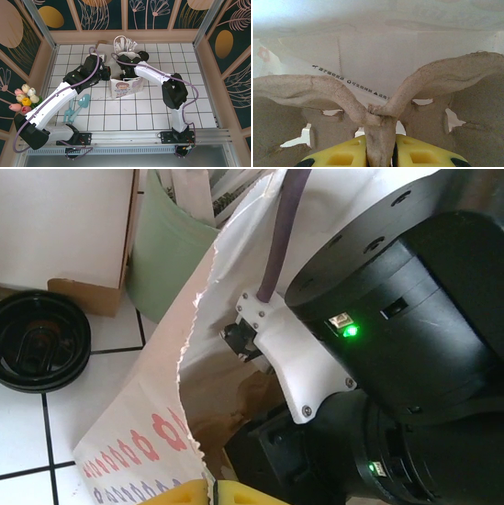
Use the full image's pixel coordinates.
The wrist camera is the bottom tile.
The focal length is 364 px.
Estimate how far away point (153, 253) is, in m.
0.301
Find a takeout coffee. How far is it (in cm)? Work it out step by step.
Location: (34, 340)
Endpoints: (33, 289), (33, 392)
Apparent size = 392 - 289 = 103 px
True size ≈ 9.2 cm
Distance = focal length × true size / apparent size = 364 × 9.2 / 103 = 32.5 cm
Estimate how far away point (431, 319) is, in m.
0.097
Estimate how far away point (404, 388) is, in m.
0.111
